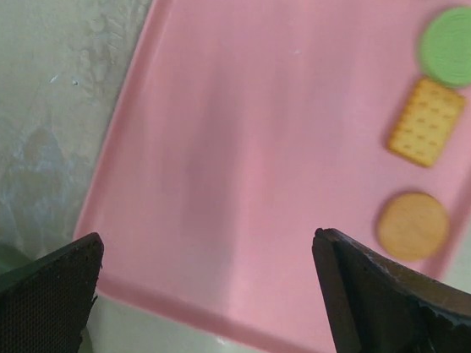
> From the green pastry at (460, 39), is the gripper toward the left or right edge of the image?
left
> If the tray at (246, 161) had to go to where the green pastry at (460, 39) is, what would the move be in the camera's left/right, up/down and forward/back directions? Use metres.
0.125 to the right, 0.071 up, 0.014 back
